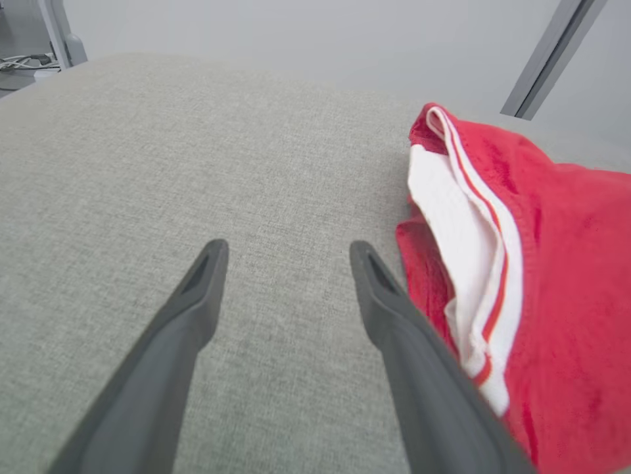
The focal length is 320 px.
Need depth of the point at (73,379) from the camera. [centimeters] 12.2
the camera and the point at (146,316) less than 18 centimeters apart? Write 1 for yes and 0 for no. 1
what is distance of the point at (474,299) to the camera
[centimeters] 13.5
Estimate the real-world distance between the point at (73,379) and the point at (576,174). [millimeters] 270
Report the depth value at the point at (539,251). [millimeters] 157
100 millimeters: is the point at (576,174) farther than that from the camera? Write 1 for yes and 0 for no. 1
